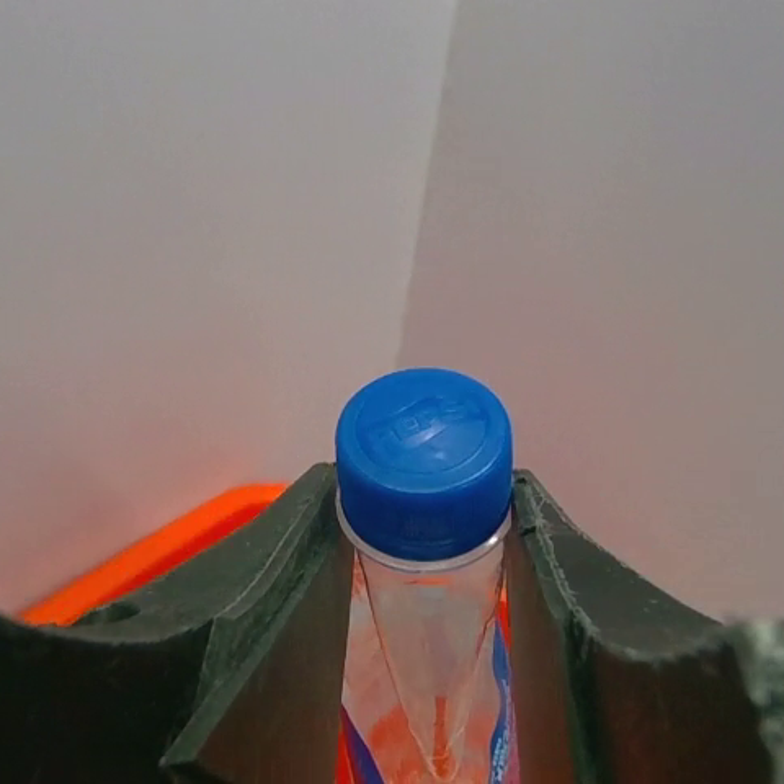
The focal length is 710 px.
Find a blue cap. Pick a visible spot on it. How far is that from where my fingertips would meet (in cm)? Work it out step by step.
Where the fingertips would meet: at (427, 481), depth ≈ 14.9 cm
Blue cap: at (423, 433), depth ≈ 11.7 cm
Ahead = object depth - fingertip depth = 11.7 - 14.9 = -3.2 cm
Right of the fingertips ≈ 0.1 cm
Down from the fingertips ≈ -1.2 cm
Straight-line distance = sqrt(ahead^2 + right^2 + down^2) = sqrt((-3.2)^2 + 0.1^2 + (-1.2)^2) = 3.4 cm
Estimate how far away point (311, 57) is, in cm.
37.9
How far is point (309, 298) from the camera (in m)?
0.46
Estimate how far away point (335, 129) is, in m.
0.42
